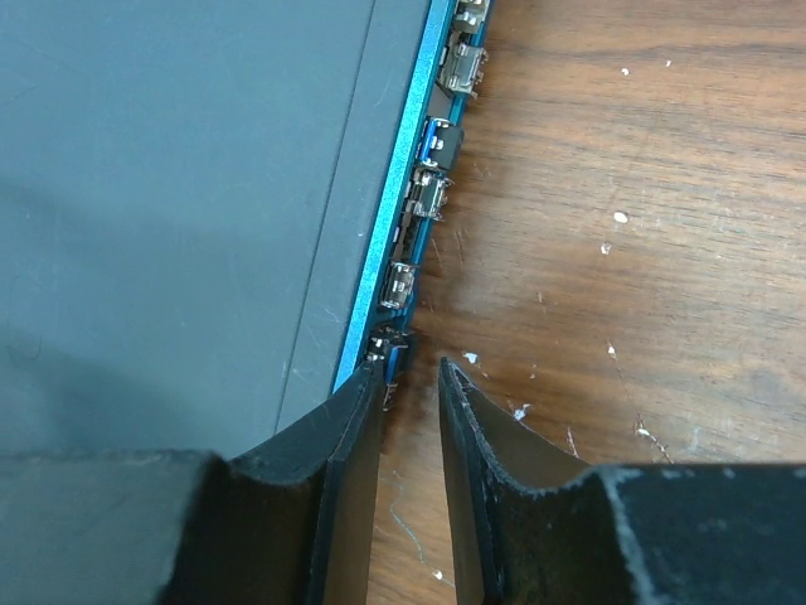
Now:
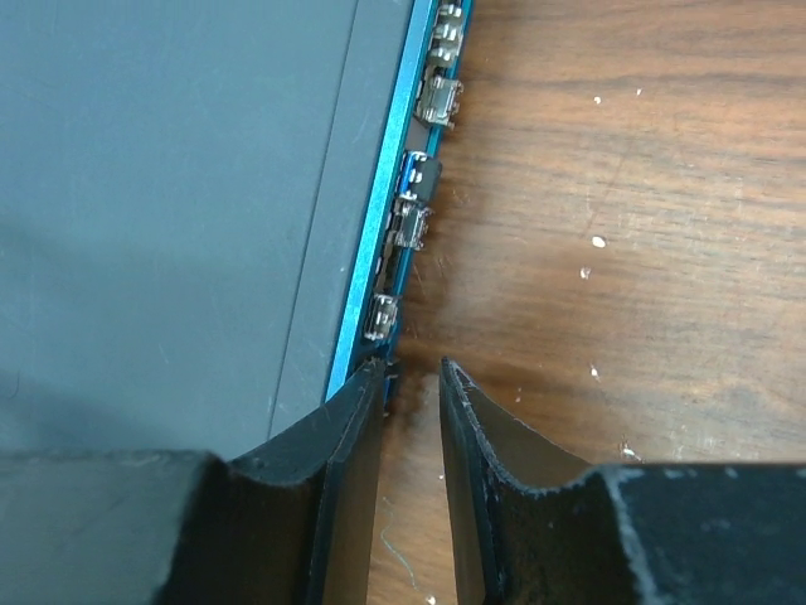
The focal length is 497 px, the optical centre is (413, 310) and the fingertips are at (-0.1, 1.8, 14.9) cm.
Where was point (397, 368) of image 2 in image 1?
[412, 340]
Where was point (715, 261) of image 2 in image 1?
[741, 239]
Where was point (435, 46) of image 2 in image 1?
[460, 10]
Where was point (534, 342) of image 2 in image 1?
[551, 318]
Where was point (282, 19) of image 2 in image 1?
out of view
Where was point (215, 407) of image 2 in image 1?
[231, 372]
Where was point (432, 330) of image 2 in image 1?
[448, 304]
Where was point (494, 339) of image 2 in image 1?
[510, 314]
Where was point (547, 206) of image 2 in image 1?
[569, 179]
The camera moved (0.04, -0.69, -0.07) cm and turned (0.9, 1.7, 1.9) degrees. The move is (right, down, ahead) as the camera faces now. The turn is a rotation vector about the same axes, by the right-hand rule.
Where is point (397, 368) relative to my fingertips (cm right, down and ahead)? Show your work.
Match in image 1: (412, 340)
Lens distortion: small
Without the rotation = (412, 340) rotated by (-0.9, -1.7, -1.9) degrees = (398, 348)
Parallax in y = 348 − 368 = -20 px
Pixels from centre = 348 − 310 = 38 px
Depth = (focal length × move down − pixels from centre × move ahead) / parallax = (497 × (-0.69) − 38 × (-0.07)) / (-20) = (-342.93 − (-2.66)) / (-20) = -340.27 / (-20) = 17.0 cm
Right of the camera = (x − centre x) × depth / focal length = (397 − 413) × 17.0 / 497 = -0.5 cm
Down from the camera = (y − centre y) × depth / focal length = (368 − 310) × 17.0 / 497 = 2.0 cm
Offset = (right, down, depth) − fingertips = (-0.5, 2.0, 17.0) − (-0.1, 1.8, 14.9) = (-0.4, 0.2, 2.1) cm
If I closed now, would that point be between the fingertips? maybe
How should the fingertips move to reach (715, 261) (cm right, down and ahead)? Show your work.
Match in image 1: (741, 239)
Lens distortion: small
Without the rotation = (741, 239) rotated by (-0.9, -1.7, -1.9) degrees = (717, 238)
Parallax in y = 238 − 261 = -23 px
Pixels from centre = 238 − 310 = -72 px
Depth = (focal length × move down − pixels from centre × move ahead) / parallax = (497 × (-0.69) − (-72) × (-0.07)) / (-23) = (-342.93 − 5.04) / (-23) = -347.97 / (-23) = 15.1 cm
Right of the camera = (x − centre x) × depth / focal length = (715 − 413) × 15.1 / 497 = 9.2 cm
Down from the camera = (y − centre y) × depth / focal length = (261 − 310) × 15.1 / 497 = -1.5 cm
Offset = (right, down, depth) − fingertips = (9.2, -1.5, 15.1) − (-0.1, 1.8, 14.9) = (9.3, -3.3, 0.2) cm
If I closed now, would that point be between the fingertips? no
